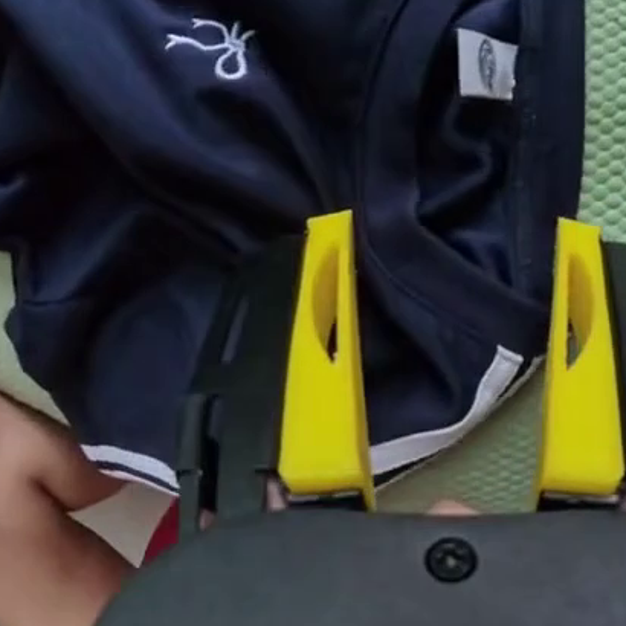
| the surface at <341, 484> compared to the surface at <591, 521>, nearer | surface at <591, 521> |
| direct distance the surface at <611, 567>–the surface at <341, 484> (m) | 0.04 |
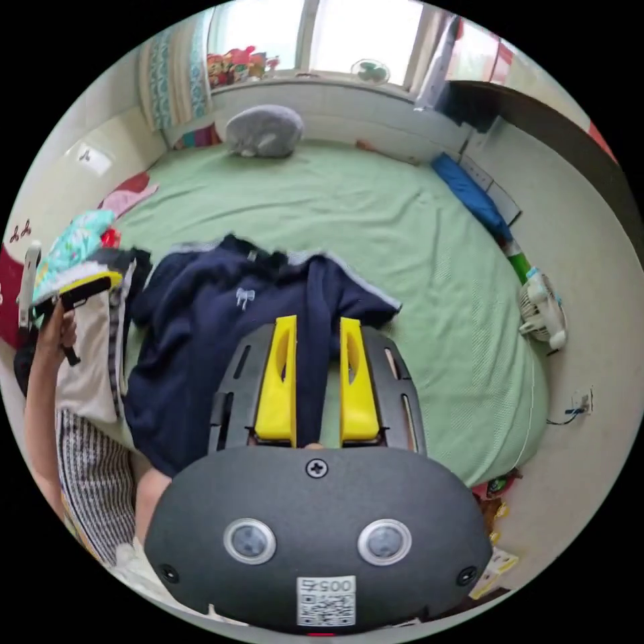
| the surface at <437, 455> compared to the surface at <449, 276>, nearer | surface at <437, 455> |
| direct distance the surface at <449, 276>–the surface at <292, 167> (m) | 0.74 |
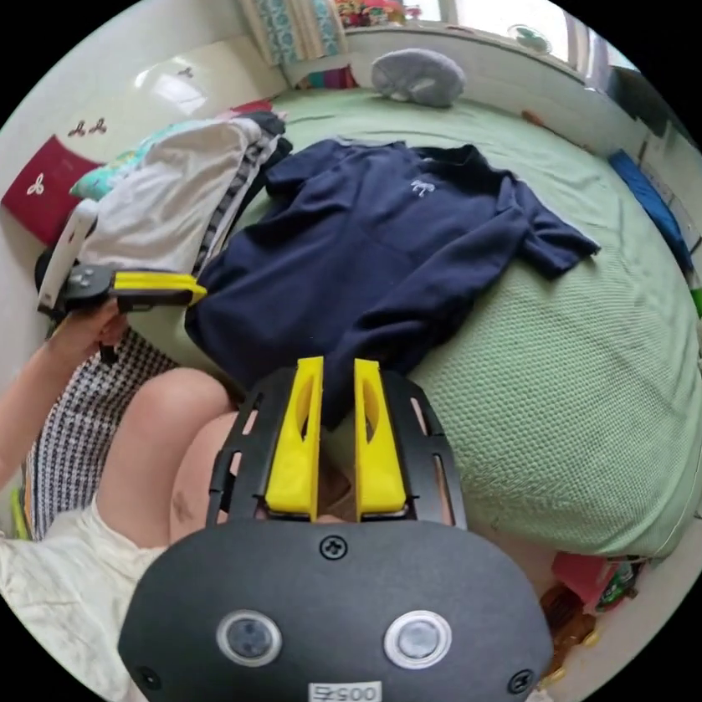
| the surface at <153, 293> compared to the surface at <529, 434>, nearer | surface at <529, 434> |
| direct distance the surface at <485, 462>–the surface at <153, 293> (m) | 0.43 |
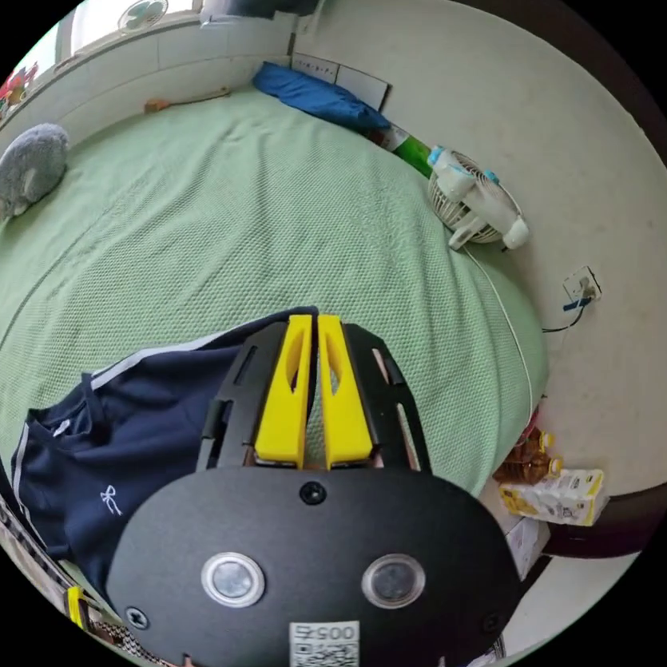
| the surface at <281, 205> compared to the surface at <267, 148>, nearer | surface at <281, 205> |
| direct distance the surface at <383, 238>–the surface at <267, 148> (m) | 0.40 |
